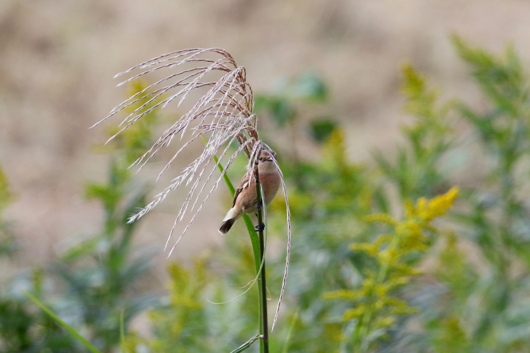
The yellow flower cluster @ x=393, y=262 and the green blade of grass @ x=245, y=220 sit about 0.44 meters from each other.
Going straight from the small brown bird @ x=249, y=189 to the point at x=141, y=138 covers 0.74 meters.
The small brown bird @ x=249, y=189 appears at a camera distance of 0.98 meters.
